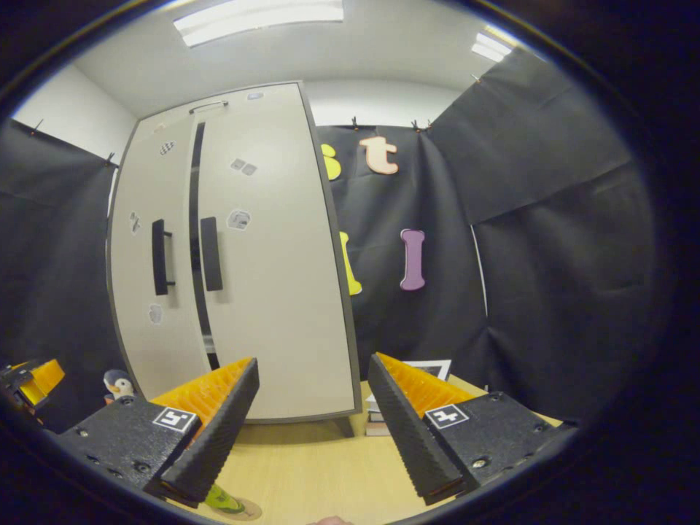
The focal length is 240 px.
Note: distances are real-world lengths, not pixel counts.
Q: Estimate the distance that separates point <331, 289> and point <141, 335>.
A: 43.4 cm
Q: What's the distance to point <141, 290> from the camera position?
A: 33.9 cm
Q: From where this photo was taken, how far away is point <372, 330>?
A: 98.8 cm
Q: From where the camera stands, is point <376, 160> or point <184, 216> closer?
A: Point <184, 216>
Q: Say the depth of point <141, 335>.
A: 32.6 cm
